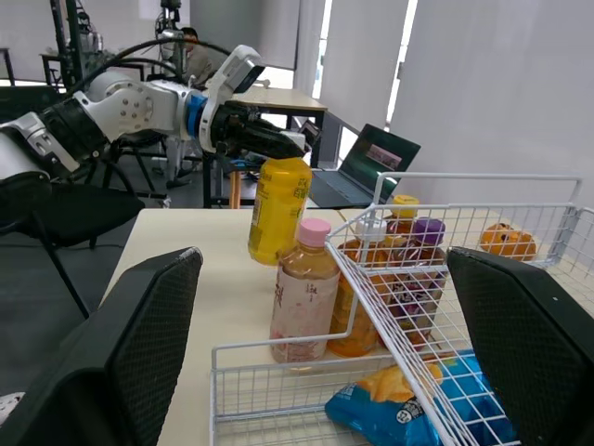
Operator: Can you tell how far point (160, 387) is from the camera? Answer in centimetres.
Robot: 7.1 centimetres
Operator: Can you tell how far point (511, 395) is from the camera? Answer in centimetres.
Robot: 7.4 centimetres
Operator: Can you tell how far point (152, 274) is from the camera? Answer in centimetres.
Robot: 7.3 centimetres
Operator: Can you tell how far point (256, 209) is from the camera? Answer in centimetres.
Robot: 42.4 centimetres
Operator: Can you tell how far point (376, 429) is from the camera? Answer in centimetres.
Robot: 26.0 centimetres
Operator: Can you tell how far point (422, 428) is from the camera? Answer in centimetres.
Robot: 22.9 centimetres
